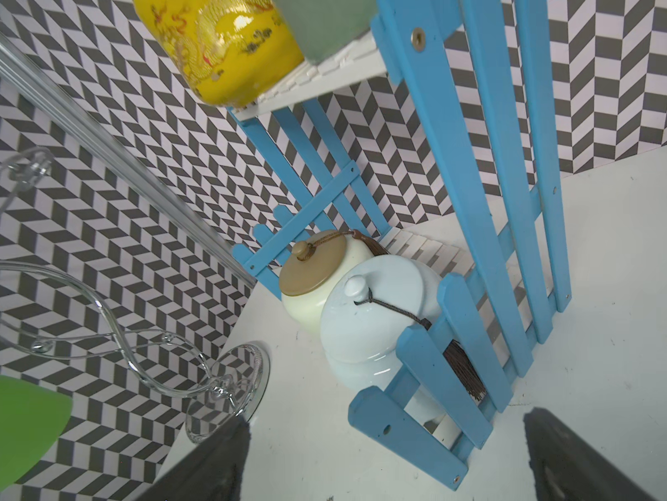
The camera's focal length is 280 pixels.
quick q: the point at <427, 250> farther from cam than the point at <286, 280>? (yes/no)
Yes.
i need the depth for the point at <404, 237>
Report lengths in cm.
46.6 centimetres.
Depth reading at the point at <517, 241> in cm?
18.3 centimetres.
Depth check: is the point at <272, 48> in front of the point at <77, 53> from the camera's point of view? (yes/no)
Yes.
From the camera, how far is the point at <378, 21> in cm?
10.6 centimetres.
